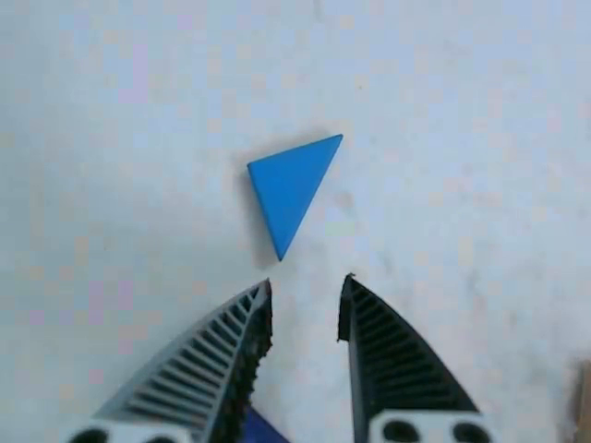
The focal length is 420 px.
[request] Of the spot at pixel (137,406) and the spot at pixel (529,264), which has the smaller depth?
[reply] the spot at pixel (137,406)
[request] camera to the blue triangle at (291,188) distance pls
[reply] 13.3 cm
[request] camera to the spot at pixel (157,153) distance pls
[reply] 13.7 cm
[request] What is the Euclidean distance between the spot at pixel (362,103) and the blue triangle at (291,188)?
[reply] 4.0 cm
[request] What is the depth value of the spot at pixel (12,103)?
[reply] 13.4 cm
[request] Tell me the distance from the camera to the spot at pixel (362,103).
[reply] 14.4 cm
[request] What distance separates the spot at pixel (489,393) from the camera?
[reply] 14.6 cm
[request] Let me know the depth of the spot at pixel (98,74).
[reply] 13.6 cm
